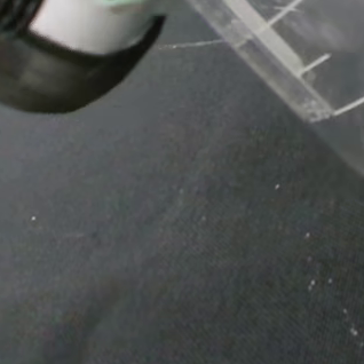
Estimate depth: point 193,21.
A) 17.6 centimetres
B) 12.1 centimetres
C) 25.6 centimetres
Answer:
C) 25.6 centimetres
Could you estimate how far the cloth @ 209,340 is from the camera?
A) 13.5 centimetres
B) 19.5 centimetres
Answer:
A) 13.5 centimetres
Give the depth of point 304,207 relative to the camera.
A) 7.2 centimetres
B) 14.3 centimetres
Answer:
B) 14.3 centimetres
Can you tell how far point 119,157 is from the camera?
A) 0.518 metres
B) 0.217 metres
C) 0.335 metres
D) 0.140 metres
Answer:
B) 0.217 metres
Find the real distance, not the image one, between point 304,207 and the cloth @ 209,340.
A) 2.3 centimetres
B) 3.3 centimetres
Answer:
B) 3.3 centimetres
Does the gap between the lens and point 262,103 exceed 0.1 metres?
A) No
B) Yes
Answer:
B) Yes
